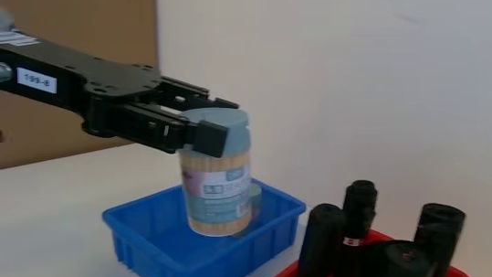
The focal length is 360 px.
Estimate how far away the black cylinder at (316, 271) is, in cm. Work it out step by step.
Physical span ≈ 3.2 cm
Opposite edges: (299, 267), (329, 274)
Span in the image = sqrt((329 - 299)^2 + (274 - 267)^2) = 31 px
Distance = focal length * physical span / span in the image = 360 * 3.2 / 31 = 37.2 cm
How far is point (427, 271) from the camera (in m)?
0.296
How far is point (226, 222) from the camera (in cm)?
25.2
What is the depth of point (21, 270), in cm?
46.4
